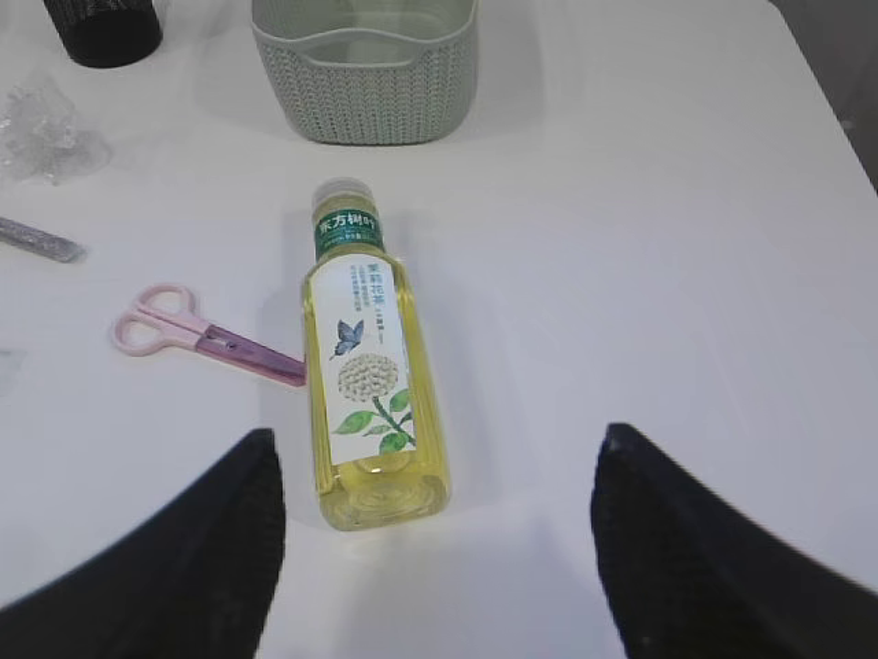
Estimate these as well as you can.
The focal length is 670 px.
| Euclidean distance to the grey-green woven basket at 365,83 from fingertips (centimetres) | 36.9 |
